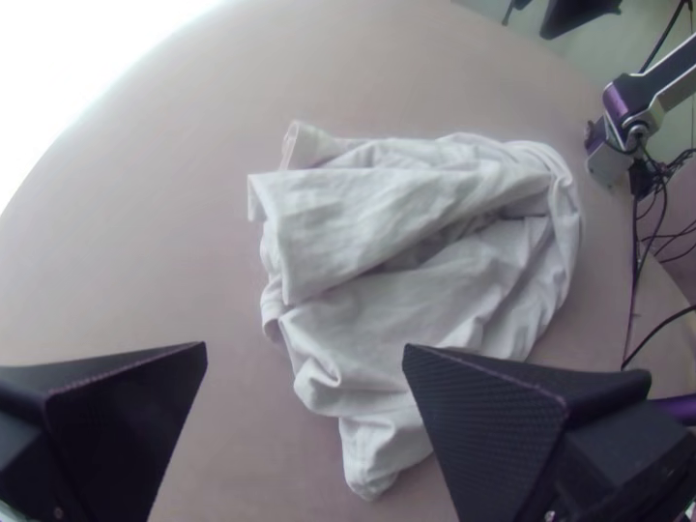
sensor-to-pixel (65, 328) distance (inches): 8.8
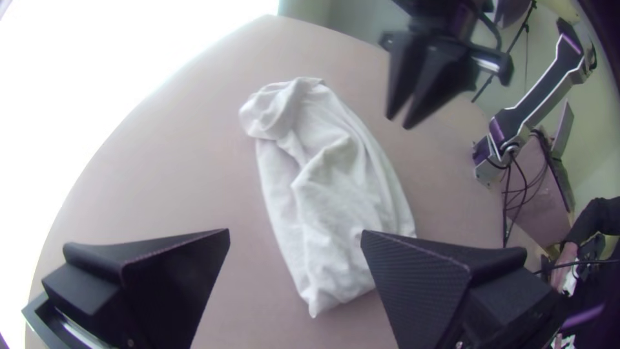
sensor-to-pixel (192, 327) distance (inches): 2.6
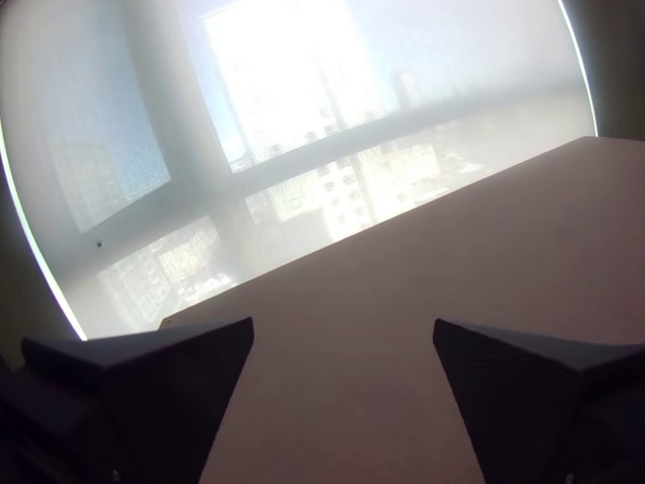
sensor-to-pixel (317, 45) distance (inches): 22.4
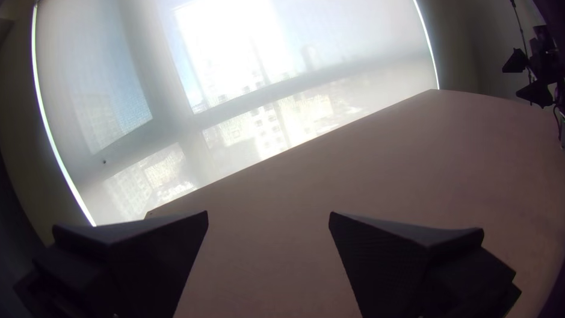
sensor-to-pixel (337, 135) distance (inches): 20.0
